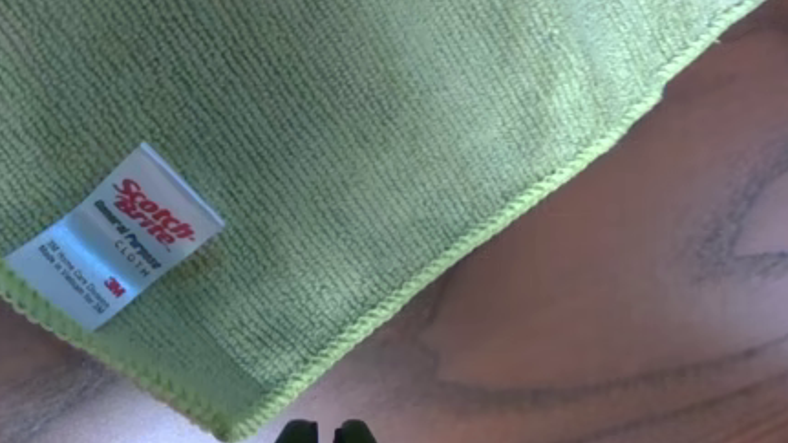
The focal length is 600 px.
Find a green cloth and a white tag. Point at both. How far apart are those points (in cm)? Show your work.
Green cloth: at (379, 66), depth ≈ 12.5 cm
White tag: at (139, 226), depth ≈ 10.8 cm
Difference across the image ≈ 5.6 cm
Depth difference = 12.5 - 10.8 = 1.7 cm
Total distance = sqrt(difference across the image^2 + depth difference^2) = sqrt(5.6^2 + 1.7^2) = 5.9 cm
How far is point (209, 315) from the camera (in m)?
0.12
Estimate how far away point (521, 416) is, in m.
0.15
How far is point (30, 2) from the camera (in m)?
0.10
